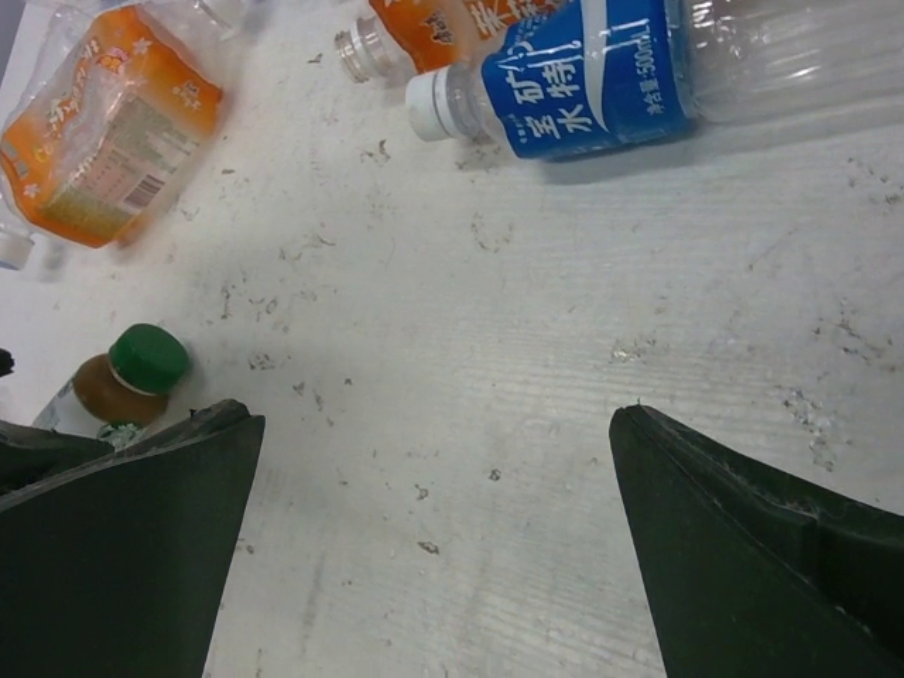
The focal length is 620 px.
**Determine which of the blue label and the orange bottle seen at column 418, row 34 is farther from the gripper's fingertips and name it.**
orange bottle

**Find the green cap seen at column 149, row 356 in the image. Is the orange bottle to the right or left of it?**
right

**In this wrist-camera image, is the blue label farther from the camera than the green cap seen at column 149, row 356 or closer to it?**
closer

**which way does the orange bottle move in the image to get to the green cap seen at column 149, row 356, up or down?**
down

